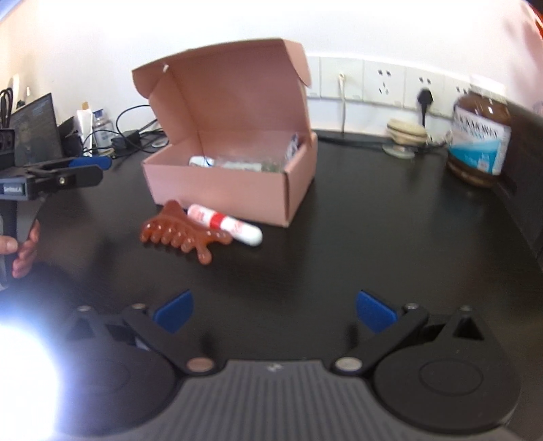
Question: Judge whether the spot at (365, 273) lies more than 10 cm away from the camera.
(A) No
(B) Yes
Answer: B

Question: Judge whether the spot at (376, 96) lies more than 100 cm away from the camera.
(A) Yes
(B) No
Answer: B

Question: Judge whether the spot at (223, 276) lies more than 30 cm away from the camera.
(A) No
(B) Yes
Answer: A

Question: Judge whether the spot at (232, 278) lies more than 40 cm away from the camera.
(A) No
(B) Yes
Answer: A

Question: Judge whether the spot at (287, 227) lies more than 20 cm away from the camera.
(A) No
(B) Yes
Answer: B

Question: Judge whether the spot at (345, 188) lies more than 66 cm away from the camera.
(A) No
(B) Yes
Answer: A

